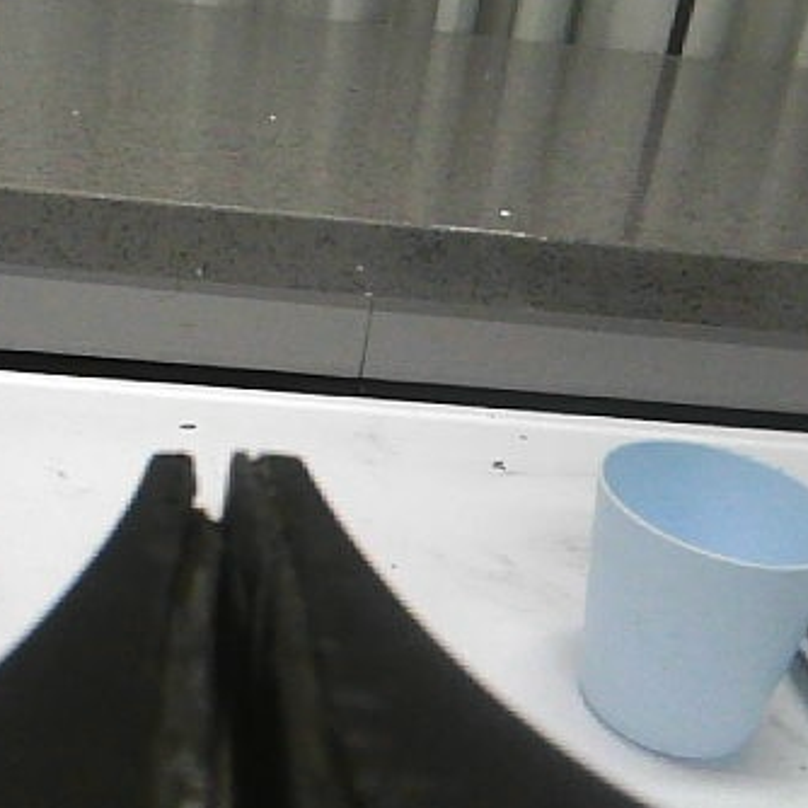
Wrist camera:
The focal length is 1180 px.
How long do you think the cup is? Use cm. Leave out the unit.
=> 10.3
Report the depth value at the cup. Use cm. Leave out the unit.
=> 35.6
